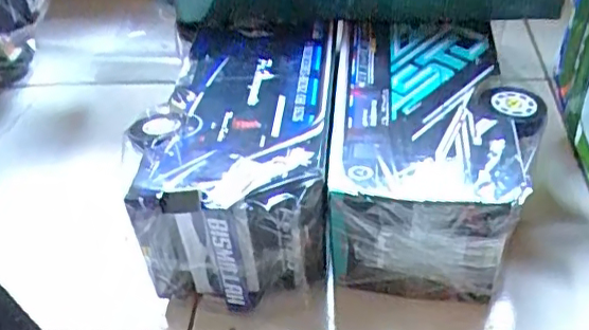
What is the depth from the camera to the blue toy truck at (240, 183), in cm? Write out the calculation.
Edges: (231, 30), (231, 309)
True span across the view: about 27.6 cm
Span in the image = 309 - 30 = 279 px
Focal length: about 610 px
Depth = focal length * true span / span in the image = 610 * 27.6 / 279 = 60.3 cm
